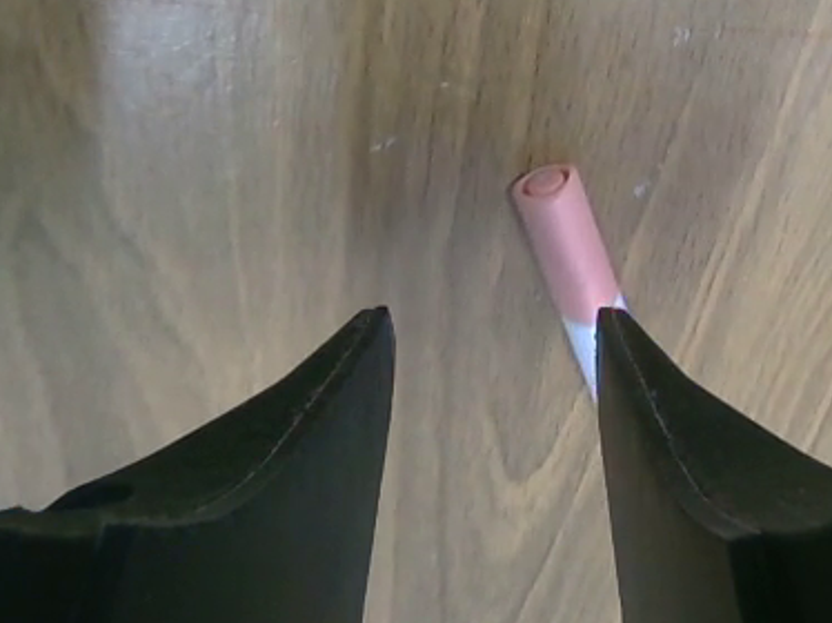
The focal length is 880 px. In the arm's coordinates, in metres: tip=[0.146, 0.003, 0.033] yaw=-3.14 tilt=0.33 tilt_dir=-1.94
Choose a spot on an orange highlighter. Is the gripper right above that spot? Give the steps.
Orange highlighter: at (552, 201)
Where the gripper would land: (478, 248)
Error right in the picture ≈ 0.013 m
Error up in the picture ≈ 0.014 m
Picture right, in the arm's axes = (cos(yaw), sin(yaw)) = (cos(-3.14), sin(-3.14)) = (-1.000, -0.002)
Picture up, in the arm's axes = (-sin(yaw), cos(yaw)) = (0.002, -1.000)
Move = error right · picture right + error up · picture up = 0.013 · (-1.000, -0.002) + 0.014 · (0.002, -1.000) = (-0.013, -0.014) m
Target = tip + move = (0.146, 0.003) + (-0.013, -0.014) = (0.133, -0.011) m
Distance to move = √((-0.013)² + (-0.014)²) = 0.019 m
Lined up (within 0.02 m)? 0.019 < 0.02, so yes
